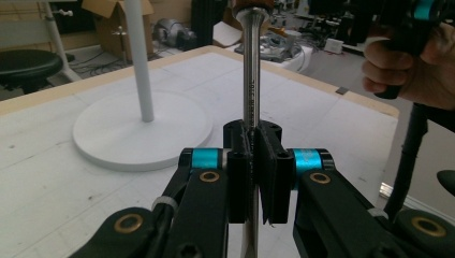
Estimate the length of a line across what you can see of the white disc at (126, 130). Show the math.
Actual span ~ 19.6 cm
Endpoints: (73, 130), (210, 130)
Span in pixels = 210 - 73 = 137 px
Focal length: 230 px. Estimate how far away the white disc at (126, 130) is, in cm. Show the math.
Depth = focal length * actual span / span in pixels = 230 * 19.6 / 137 = 32.9 cm
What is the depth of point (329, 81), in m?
2.287
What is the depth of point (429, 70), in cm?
23.4
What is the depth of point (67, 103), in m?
0.406
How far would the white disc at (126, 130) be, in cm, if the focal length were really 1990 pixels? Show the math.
Depth = focal length * actual span / span in pixels = 1990 * 19.6 / 137 = 284.7 cm
